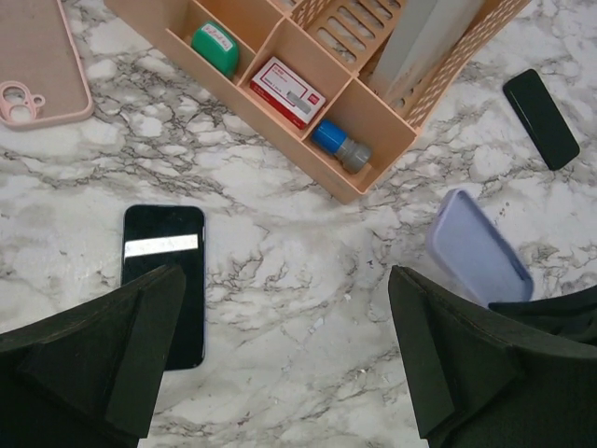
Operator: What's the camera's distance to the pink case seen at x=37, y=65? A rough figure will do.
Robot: Somewhere near 33 centimetres.
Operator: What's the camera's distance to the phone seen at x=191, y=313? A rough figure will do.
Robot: Somewhere near 33 centimetres.
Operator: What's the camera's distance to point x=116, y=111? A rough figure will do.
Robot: Somewhere near 35 centimetres.
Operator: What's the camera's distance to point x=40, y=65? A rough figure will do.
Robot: Somewhere near 33 centimetres.
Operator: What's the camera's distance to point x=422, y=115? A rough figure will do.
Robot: Somewhere near 38 centimetres.
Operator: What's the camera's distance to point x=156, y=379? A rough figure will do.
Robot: Somewhere near 12 centimetres.
